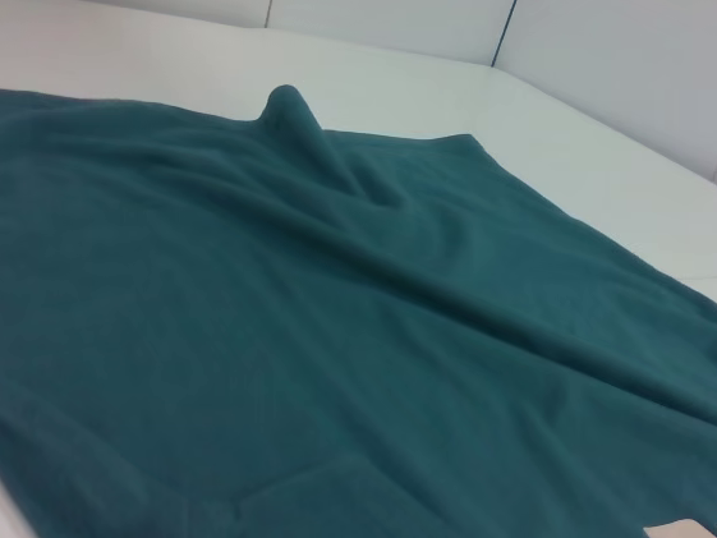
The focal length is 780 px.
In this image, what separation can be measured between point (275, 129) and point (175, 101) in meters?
0.100

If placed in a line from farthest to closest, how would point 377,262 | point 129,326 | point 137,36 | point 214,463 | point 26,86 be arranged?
point 137,36 → point 26,86 → point 377,262 → point 129,326 → point 214,463

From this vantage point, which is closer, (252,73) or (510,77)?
(252,73)

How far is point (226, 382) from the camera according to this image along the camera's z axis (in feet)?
1.031

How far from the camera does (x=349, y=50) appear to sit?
3.201 feet

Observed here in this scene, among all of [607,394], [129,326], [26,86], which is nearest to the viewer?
[129,326]

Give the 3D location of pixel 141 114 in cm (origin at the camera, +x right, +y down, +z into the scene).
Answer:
(-14.8, -10.5, 53.4)

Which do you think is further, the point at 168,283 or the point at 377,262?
the point at 377,262

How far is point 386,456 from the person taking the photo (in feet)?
0.981

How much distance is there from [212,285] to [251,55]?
49.8 centimetres

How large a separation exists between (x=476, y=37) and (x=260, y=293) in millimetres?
851

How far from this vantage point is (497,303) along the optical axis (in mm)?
416

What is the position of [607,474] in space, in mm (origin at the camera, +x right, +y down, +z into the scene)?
(106, 88, 332)

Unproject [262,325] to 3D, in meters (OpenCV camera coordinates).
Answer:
(-0.045, 0.026, 0.361)

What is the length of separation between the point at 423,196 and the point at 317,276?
0.177m

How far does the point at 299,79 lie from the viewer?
79.2 centimetres

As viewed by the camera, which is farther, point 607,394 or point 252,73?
point 252,73

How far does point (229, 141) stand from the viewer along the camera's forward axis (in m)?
0.549

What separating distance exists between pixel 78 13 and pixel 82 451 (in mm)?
626

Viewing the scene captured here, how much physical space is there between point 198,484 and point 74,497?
0.039 meters

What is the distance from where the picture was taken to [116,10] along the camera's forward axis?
0.815m

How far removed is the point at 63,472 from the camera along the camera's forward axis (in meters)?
0.244

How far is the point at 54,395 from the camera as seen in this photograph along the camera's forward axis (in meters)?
0.280
